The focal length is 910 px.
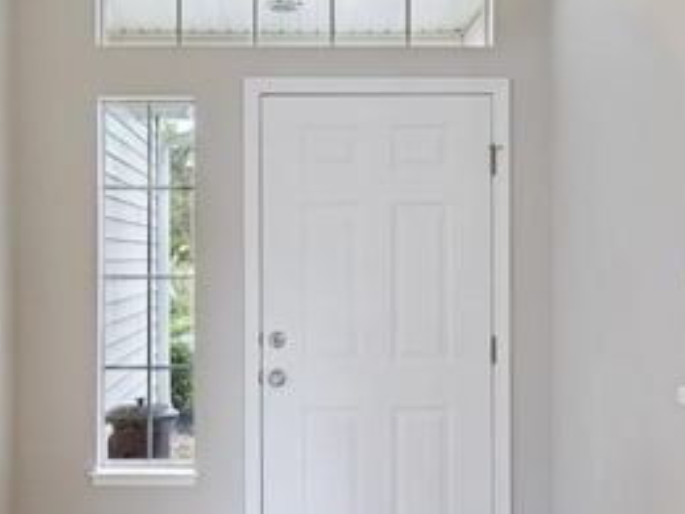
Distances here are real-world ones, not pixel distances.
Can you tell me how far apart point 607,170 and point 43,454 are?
2317mm

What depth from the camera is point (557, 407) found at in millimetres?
3523

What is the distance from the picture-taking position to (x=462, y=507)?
3.58 meters

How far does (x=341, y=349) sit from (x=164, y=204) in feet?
2.97

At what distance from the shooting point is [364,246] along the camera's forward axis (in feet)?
11.7

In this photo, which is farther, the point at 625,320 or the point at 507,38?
the point at 507,38

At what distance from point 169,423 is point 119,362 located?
313 millimetres

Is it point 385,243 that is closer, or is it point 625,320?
point 625,320

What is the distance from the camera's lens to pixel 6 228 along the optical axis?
3.35m

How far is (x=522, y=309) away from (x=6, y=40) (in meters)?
2.23

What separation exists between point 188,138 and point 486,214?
3.96ft

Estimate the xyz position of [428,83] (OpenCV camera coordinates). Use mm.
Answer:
(326, -676, 3579)

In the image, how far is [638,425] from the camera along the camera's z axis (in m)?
2.67

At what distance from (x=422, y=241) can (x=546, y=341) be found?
615 millimetres

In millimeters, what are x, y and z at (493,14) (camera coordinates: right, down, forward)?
(583, -945, 3612)

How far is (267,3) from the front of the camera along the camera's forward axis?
11.9ft

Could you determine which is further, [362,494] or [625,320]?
[362,494]

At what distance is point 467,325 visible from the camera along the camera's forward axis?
3597 millimetres

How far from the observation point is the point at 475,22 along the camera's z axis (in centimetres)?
369

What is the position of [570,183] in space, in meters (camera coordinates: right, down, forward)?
(0.81, -0.27, 3.35)

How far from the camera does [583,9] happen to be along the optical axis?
10.5ft
